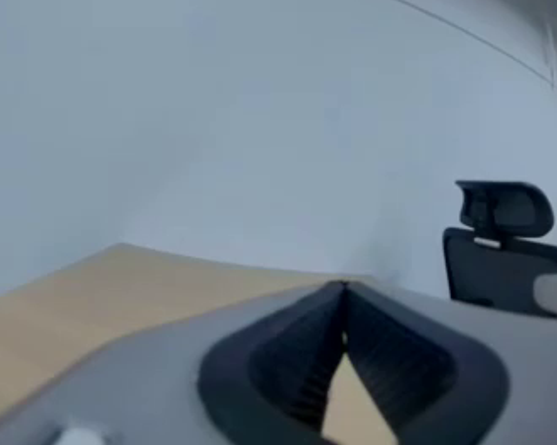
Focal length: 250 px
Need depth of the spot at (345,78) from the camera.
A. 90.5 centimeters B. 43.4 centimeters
A. 90.5 centimeters
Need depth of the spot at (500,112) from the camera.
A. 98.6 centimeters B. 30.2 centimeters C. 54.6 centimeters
A. 98.6 centimeters
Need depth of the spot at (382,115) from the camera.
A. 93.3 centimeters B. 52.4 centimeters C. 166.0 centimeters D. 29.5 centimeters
A. 93.3 centimeters
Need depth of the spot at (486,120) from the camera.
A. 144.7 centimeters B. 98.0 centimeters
B. 98.0 centimeters
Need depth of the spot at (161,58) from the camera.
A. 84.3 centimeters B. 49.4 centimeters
A. 84.3 centimeters
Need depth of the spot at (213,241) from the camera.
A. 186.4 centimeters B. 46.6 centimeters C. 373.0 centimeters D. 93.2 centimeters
D. 93.2 centimeters
